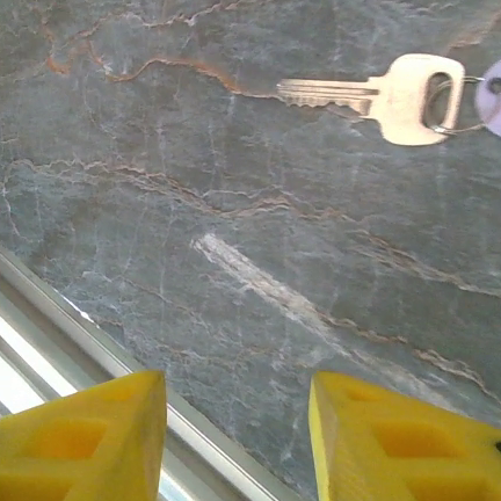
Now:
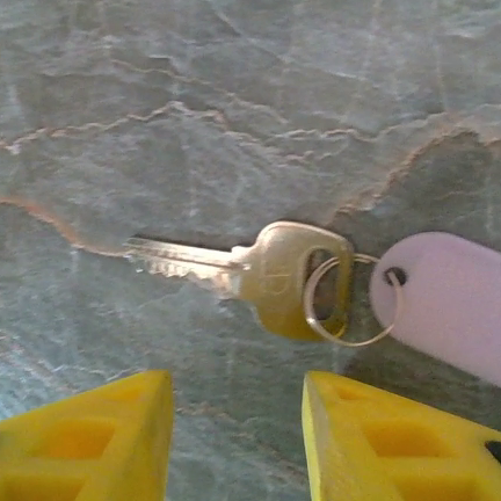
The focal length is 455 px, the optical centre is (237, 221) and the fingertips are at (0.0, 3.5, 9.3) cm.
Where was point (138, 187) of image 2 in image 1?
[293, 42]
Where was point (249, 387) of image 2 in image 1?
[369, 191]
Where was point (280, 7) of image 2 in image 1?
out of view
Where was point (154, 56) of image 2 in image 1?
out of view
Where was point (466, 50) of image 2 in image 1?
out of view
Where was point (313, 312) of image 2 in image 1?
[428, 124]
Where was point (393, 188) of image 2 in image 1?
[498, 26]
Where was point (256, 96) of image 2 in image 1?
out of view
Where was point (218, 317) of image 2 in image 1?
[348, 137]
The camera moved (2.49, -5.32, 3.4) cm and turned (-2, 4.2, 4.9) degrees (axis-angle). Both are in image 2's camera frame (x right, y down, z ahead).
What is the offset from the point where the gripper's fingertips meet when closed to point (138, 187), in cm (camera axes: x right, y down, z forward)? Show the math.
In image 1: (293, 42)
Lens distortion: small
Corrected for the turn = (293, 42) rotated by (2, -4.2, -4.9) degrees = (244, 22)
Disparity in y = 22 - 187 = -165 px
Pixels from centre = 22 - 221 = -199 px
Depth = (focal length * move down - pixels from centre * move ahead) / disparity = (455 * (-5.32) - (-199) * 3.4) / (-165) = (-2420.6 - (-676.6)) / (-165) = -1744 / (-165) = 10.6 cm
Right of the camera = (x - centre x) * depth / focal length = (138 - 237) * 10.6 / 455 = -2.3 cm
Down from the camera = (y - centre y) * depth / focal length = (187 - 221) * 10.6 / 455 = -0.8 cm
From the fingertips = (right, down, depth) - fingertips = (-2.3, -0.8, 10.6) - (0.0, 3.5, 9.3) = (-2.3, -4.3, 1.3) cm
Between the fingers? no
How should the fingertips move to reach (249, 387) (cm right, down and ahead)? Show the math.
In image 1: (369, 191)
Lens distortion: small
Corrected for the turn = (369, 191) rotated by (2, -4.2, -4.9) degrees = (330, 166)
Disparity in y = 166 - 387 = -221 px
Pixels from centre = 166 - 221 = -55 px
Depth = (focal length * move down - pixels from centre * move ahead) / disparity = (455 * (-5.32) - (-55) * 3.4) / (-221) = (-2420.6 - (-187)) / (-221) = -2233.6 / (-221) = 10.1 cm
Right of the camera = (x - centre x) * depth / focal length = (249 - 237) * 10.1 / 455 = 0.3 cm
Down from the camera = (y - centre y) * depth / focal length = (387 - 221) * 10.1 / 455 = 3.7 cm
From the fingertips = (right, down, depth) - fingertips = (0.3, 3.7, 10.1) - (0.0, 3.5, 9.3) = (0.3, 0.2, 0.8) cm
Between the fingers? maybe
